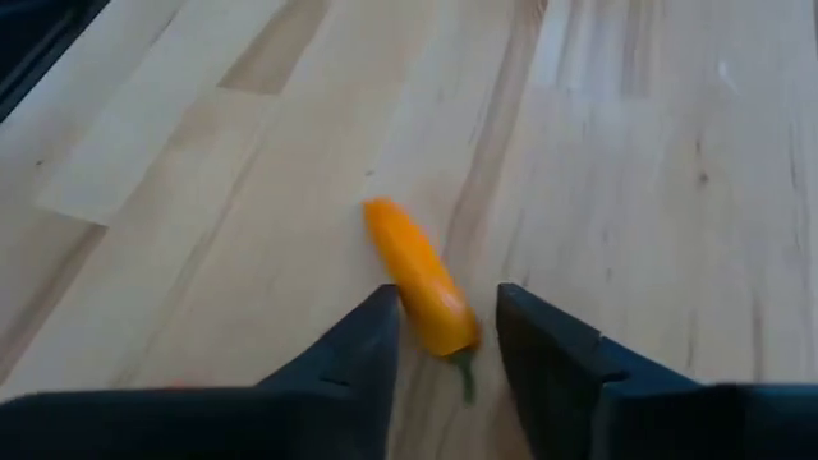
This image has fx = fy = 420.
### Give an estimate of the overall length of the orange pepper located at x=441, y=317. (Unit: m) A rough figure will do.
0.06 m

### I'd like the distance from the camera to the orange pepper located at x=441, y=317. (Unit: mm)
105 mm

